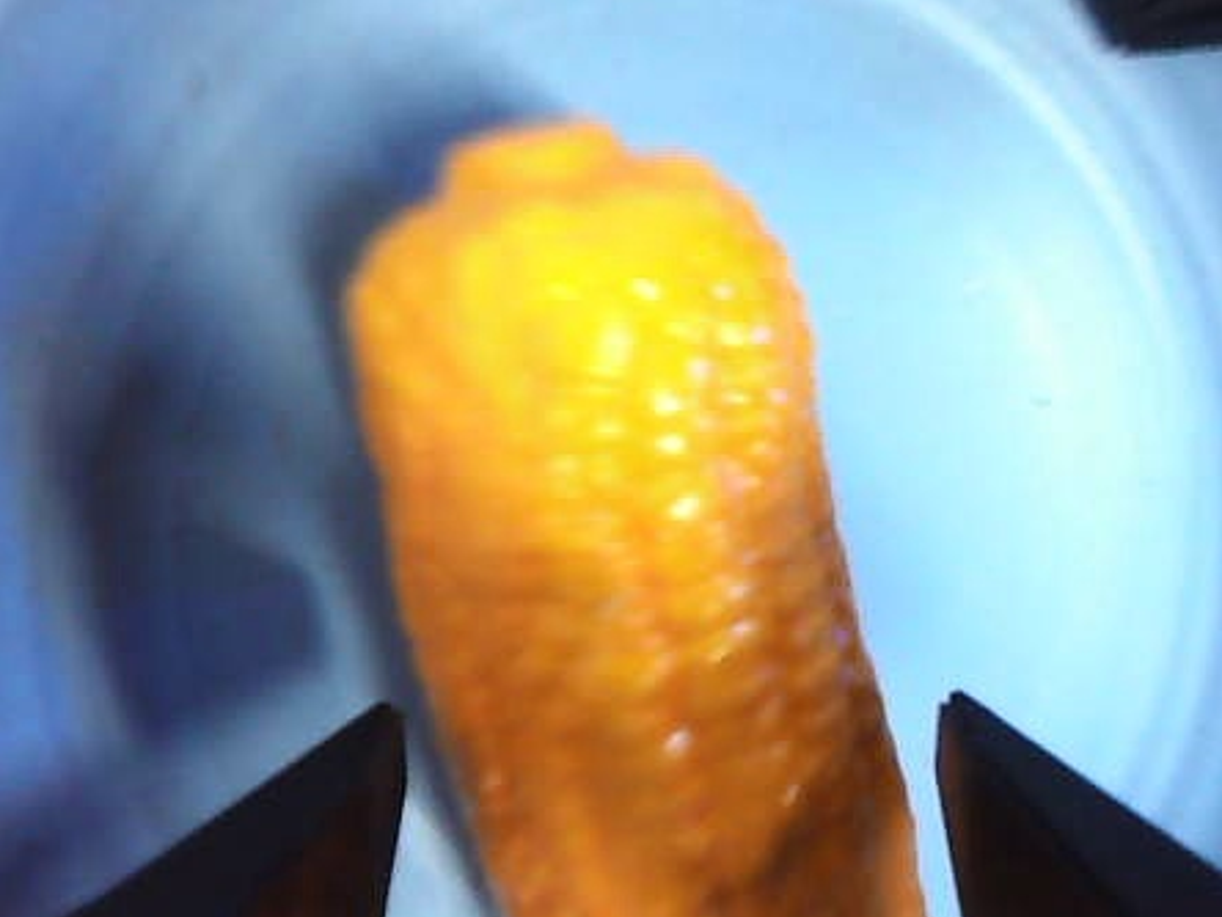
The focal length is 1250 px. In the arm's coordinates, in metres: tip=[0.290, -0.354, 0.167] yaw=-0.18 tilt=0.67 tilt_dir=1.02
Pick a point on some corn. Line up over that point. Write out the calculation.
Corn: at (631, 654)
Where the gripper would land: (673, 735)
Gap right in the picture ≈ -0.004 m
Gap up in the picture ≈ 0.007 m
Picture right, in the arm's axes = (cos(yaw), sin(yaw)) = (cos(-0.18), sin(-0.18)) = (0.984, -0.179)
Picture up, in the arm's axes = (-sin(yaw), cos(yaw)) = (0.179, 0.984)
Move = gap right × picture right + gap up × picture up = -0.004 × (0.984, -0.179) + 0.007 × (0.179, 0.984) = (-0.003, 0.008) m
Target = tip + move = (0.290, -0.354) + (-0.003, 0.008) = (0.287, -0.346) m
Distance to move = √((-0.003)² + 0.008²) = 0.009 m
Lined up to begin with (within 0.02 m)? 0.009 < 0.02, so yes
